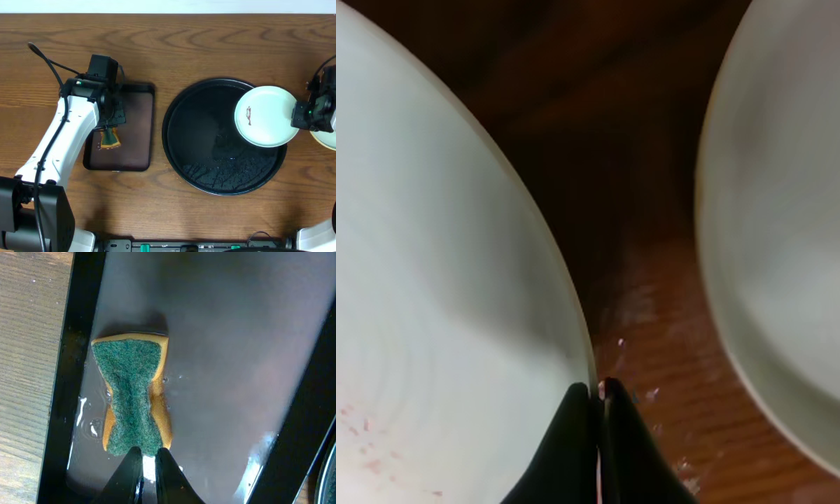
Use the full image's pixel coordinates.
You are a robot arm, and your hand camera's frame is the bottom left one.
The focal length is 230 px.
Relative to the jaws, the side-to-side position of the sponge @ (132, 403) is 11mm left.
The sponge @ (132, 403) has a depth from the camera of 161mm.
